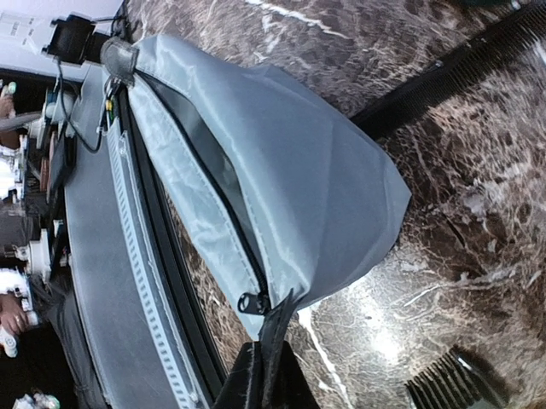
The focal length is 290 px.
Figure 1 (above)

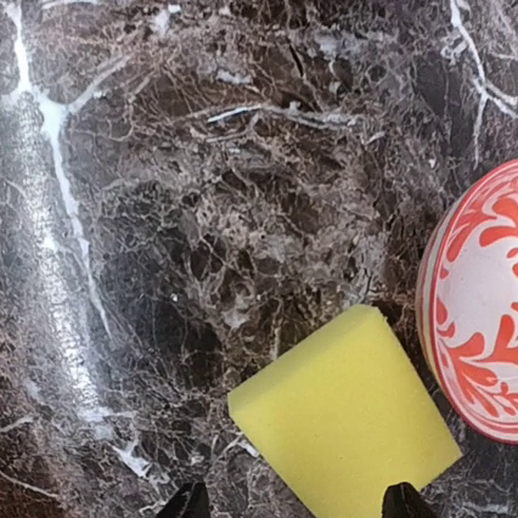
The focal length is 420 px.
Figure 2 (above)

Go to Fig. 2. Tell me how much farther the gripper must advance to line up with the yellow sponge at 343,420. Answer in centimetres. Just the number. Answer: 5.8
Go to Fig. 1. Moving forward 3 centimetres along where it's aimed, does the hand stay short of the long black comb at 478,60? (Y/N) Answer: Y.
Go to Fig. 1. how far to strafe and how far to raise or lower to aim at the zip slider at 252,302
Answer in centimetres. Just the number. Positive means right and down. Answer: [-0.5, -1.2]
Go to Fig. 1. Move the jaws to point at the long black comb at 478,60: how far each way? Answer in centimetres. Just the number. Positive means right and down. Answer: [+11.9, -10.9]
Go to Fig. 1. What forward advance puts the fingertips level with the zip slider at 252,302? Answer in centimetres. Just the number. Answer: 1.4
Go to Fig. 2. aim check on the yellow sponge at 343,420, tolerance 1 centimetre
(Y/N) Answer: N.
